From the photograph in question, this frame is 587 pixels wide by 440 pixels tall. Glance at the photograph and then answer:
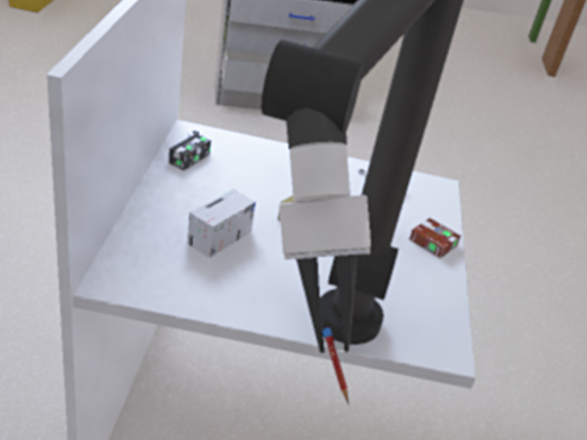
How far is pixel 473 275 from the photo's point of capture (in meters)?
2.557

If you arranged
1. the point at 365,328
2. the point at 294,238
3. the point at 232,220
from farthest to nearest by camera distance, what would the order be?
the point at 232,220 > the point at 365,328 > the point at 294,238

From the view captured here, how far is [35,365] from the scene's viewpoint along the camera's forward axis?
6.359 feet

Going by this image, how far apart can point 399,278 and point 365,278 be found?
26.7 cm

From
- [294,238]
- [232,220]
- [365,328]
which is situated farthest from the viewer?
[232,220]

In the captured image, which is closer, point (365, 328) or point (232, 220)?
point (365, 328)

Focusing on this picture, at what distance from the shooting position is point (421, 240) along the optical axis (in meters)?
1.542

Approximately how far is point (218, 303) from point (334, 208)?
20.16 inches

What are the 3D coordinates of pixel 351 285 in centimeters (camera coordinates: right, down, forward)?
(6.9, 7.8, 85.7)

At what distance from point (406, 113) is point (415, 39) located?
10.9cm

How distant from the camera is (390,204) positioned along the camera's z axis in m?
1.160

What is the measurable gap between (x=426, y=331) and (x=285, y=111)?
635mm

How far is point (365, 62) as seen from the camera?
35.10 inches

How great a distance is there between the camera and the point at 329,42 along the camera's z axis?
87.9 cm

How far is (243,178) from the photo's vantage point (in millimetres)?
1660

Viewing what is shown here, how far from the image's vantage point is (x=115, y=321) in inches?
63.38

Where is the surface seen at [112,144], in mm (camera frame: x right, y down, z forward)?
(-324, -135, 1325)

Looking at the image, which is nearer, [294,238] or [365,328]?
[294,238]

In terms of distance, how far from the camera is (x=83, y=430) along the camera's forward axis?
1.521 meters

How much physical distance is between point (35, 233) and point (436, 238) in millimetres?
1412

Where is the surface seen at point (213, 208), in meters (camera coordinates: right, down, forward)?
(-0.155, -0.021, 1.412)

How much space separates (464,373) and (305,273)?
525 mm
